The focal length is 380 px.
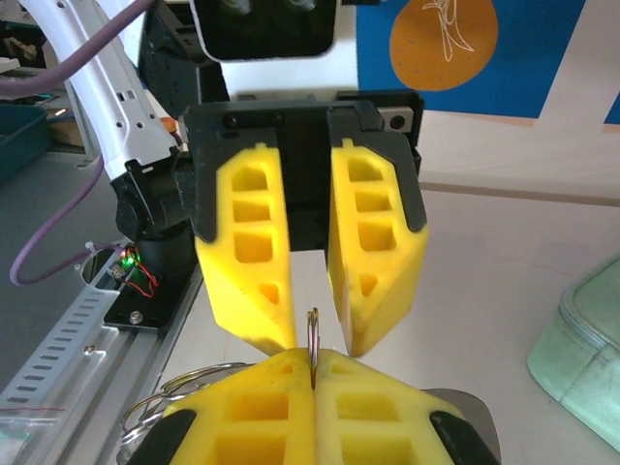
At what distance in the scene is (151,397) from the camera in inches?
13.06

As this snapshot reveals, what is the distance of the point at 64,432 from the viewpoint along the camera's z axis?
1.014 ft

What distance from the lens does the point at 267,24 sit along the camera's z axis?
0.399 ft

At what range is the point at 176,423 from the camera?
6.0 cm

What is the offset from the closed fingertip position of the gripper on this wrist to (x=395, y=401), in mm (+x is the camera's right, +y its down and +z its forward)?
(15, -3, -25)

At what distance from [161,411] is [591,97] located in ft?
2.47

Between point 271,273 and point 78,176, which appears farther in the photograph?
point 78,176

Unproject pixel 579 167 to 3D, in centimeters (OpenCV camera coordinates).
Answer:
(49.3, -11.9, 68.4)

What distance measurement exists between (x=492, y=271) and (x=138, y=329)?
1.439ft

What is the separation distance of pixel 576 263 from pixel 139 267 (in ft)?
1.89

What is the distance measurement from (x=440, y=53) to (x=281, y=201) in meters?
0.59

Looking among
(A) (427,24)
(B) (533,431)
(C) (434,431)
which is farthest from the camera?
(A) (427,24)

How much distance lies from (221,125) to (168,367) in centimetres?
30.2

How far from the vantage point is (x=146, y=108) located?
14.83 inches

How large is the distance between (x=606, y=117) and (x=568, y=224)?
0.20 m

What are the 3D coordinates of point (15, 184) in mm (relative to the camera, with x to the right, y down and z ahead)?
(-481, -79, 618)

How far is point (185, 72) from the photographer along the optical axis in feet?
0.75

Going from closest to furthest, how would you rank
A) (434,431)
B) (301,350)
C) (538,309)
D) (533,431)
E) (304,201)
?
1. (434,431)
2. (301,350)
3. (304,201)
4. (533,431)
5. (538,309)

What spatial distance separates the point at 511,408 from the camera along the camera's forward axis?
0.35m

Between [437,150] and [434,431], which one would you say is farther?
[437,150]

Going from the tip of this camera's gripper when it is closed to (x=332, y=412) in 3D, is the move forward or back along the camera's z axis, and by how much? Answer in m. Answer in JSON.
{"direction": "back", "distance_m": 0.030}

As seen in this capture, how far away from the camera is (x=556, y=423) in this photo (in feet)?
1.10

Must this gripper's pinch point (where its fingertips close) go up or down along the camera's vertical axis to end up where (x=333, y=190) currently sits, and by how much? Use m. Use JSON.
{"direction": "up", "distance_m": 0.047}

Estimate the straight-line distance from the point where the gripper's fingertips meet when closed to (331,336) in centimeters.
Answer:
32.0

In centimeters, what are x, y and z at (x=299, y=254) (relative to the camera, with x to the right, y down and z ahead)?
(-1.1, 2.9, 51.1)

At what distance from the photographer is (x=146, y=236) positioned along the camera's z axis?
396 millimetres

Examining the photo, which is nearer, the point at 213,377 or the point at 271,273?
the point at 271,273
